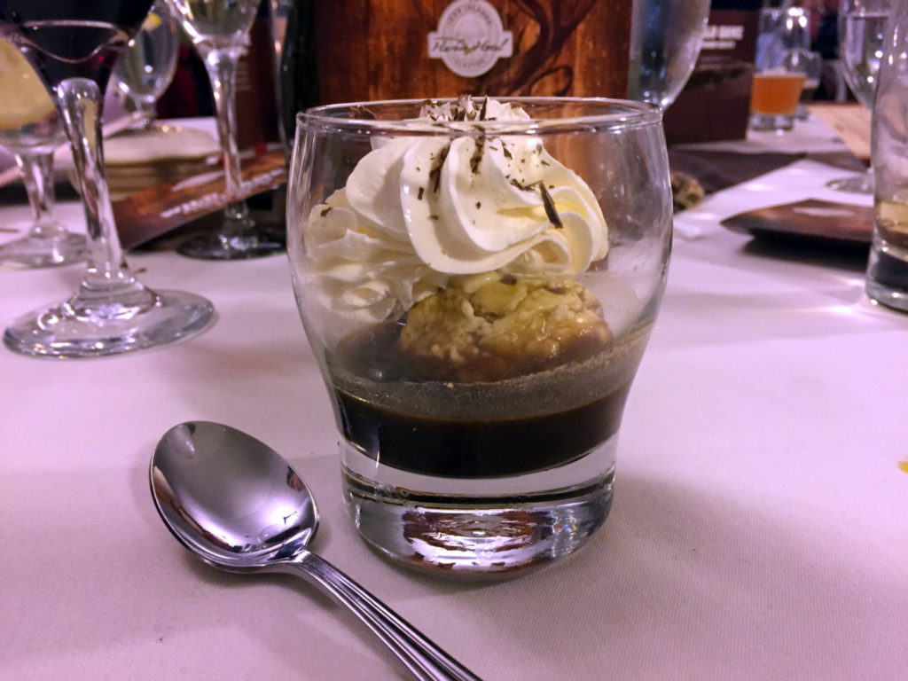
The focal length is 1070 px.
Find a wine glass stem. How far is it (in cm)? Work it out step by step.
Position in the image: (91, 183)
Edge pixels: (75, 78), (110, 289)
Span in the image = √((110 - 75)² + (289 - 78)²) = 214 px
Actual span ≈ 6.7 cm
Depth = focal length × actual span / span in the image = 1070 × 6.7 / 214 = 33.5 cm
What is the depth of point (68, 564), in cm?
21.0
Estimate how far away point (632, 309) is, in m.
0.219
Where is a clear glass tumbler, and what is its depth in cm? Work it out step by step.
Position in the image: (481, 312)
Edge pixels: (473, 574), (481, 98)
Span in the image = √((481 - 473)² + (574 - 98)²) = 476 px
Actual span ≈ 9.4 cm
Depth = focal length × actual span / span in the image = 1070 × 9.4 / 476 = 21.1 cm
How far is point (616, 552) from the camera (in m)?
0.210
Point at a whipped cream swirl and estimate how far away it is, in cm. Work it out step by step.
Position in the image: (448, 216)
Edge pixels: (306, 249), (583, 183)
Span in the image = √((583 - 306)² + (249 - 183)²) = 285 px
Actual span ≈ 5.5 cm
Depth = focal length × actual span / span in the image = 1070 × 5.5 / 285 = 20.6 cm
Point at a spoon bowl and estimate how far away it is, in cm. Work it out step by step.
Position in the image: (230, 496)
Edge pixels: (156, 449), (307, 544)
Span in the image = √((307 - 156)² + (544 - 449)²) = 178 px
Actual span ≈ 3.7 cm
Depth = focal length × actual span / span in the image = 1070 × 3.7 / 178 = 22.2 cm
